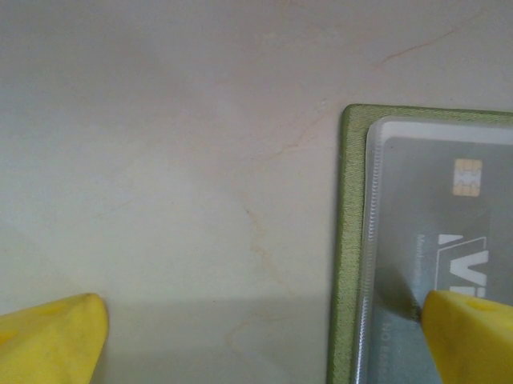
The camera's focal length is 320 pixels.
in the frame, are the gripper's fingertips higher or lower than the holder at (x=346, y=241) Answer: In the frame, the gripper's fingertips appear lower than the holder at (x=346, y=241).
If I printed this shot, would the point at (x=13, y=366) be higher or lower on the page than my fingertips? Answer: In the shot, the point at (x=13, y=366) appears lower than the fingertips.
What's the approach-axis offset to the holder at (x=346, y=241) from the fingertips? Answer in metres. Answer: Around 0.011 m to go.
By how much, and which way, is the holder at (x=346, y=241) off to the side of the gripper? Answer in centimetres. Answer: It comes to 2.6 cm right.
